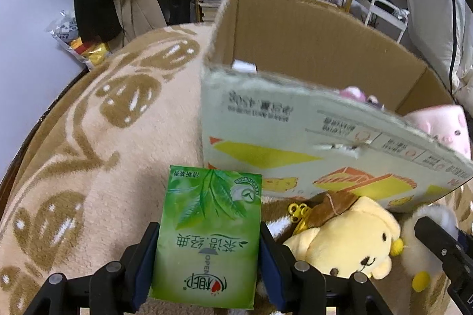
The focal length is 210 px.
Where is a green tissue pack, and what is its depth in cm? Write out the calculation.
Position in the image: (207, 247)
Edges: (159, 232), (258, 243)
Size in the image = √((258 − 159)² + (243 − 232)²) = 100 px
Physical size ≈ 4.9 cm
Depth = focal length × physical size / size in the image = 210 × 4.9 / 100 = 10.3 cm
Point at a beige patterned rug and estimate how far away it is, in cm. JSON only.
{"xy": [90, 188], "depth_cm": 18.4}
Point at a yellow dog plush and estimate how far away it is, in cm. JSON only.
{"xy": [358, 239], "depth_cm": 10.4}
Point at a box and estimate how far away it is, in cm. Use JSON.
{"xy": [280, 123], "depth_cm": 8.1}
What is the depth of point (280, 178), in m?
0.126
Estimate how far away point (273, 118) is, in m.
0.079
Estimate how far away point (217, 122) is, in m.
0.089
